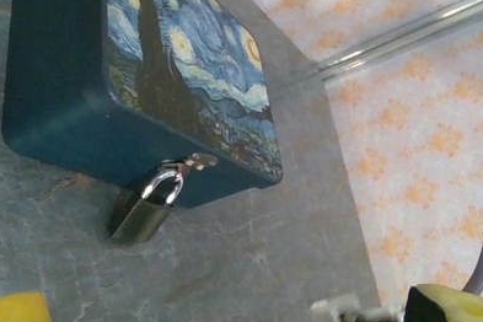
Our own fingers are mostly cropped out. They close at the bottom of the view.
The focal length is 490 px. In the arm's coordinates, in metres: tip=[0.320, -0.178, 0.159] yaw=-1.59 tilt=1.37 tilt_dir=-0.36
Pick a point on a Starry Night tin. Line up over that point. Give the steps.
Starry Night tin: pixel (59, 82)
Going straight down, the gripper lands: left of the image
Gap right in the image ≈ 0.009 m
Gap up in the image ≈ 0.130 m
Image right, in the arm's axes = (cos(yaw), sin(yaw)) = (cos(-1.59), sin(-1.59)) = (-0.019, -1.000)
Image up, in the arm's axes = (-sin(yaw), cos(yaw)) = (1.000, -0.019)
Move = gap right × image right + gap up × image up = 0.009 × (-0.019, -1.000) + 0.130 × (1.000, -0.019) = (0.130, -0.011) m
New position = tip + move = (0.320, -0.178) + (0.130, -0.011) = (0.450, -0.189) m
Length of the move = √(0.130² + (-0.011)²) = 0.130 m
Lined up before moving (within 0.02 m)? 0.130 ≥ 0.02, so no
